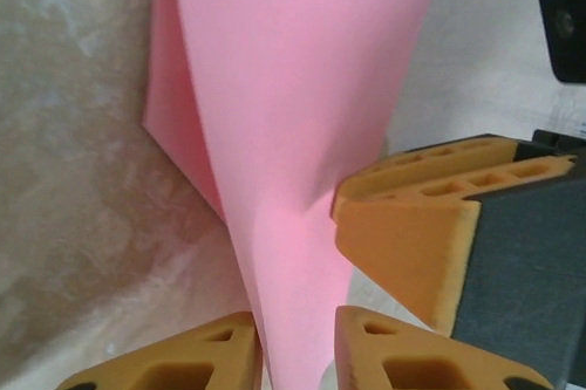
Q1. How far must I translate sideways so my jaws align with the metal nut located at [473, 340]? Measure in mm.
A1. I don't see the metal nut anywhere in the frame.

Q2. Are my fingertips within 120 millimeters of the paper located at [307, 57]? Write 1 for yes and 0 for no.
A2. 1

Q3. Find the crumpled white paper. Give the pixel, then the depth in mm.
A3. There isn't a crumpled white paper in this view.

